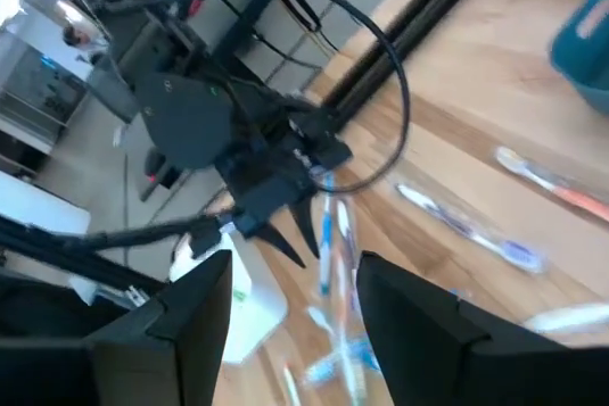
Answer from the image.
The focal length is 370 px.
<question>Does aligning the hand with the toothbrush seen at (509, 250) involve moving right?</question>
<answer>Yes.</answer>
<question>Ignoring left-right and up-down, how far ahead of the fingers along the approach axis is the toothbrush seen at (509, 250) (centimetres)? Roughly is fine. Just the number.</question>
<answer>21</answer>
